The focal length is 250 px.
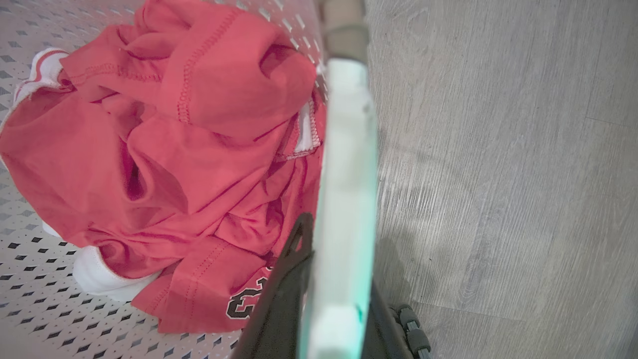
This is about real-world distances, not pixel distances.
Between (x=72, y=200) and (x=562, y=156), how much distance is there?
0.54 metres

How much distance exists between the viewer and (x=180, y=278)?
15.4 cm

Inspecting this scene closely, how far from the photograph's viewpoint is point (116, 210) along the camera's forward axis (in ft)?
0.51

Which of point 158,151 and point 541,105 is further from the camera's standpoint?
point 541,105

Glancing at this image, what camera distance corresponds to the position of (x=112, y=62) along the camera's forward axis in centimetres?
13.1

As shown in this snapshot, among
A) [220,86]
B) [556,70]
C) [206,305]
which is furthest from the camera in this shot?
[556,70]

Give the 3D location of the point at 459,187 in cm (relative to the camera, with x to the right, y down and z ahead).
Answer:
(20.6, 1.4, 35.2)

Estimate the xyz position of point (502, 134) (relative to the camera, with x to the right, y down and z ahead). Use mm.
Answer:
(262, -61, 340)

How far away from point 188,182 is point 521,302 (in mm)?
477

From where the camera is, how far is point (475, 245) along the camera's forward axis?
1.169 feet

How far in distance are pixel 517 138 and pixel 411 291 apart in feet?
0.88

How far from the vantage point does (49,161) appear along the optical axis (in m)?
0.16

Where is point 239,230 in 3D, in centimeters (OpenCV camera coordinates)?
(-5.3, 3.6, 16.9)

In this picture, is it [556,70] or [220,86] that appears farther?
[556,70]

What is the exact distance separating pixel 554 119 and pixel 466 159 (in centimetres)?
13.4

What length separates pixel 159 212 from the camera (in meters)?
0.16

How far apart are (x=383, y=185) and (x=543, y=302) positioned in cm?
30.4

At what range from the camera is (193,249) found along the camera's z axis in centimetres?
16.4

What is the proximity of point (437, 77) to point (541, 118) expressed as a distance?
157 mm

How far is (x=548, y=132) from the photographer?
334 mm

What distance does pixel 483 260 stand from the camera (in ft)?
1.17

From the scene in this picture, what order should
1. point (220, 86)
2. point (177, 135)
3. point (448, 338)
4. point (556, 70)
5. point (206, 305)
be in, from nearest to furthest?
point (220, 86) < point (177, 135) < point (206, 305) < point (556, 70) < point (448, 338)

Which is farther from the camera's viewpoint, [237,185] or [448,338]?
[448,338]
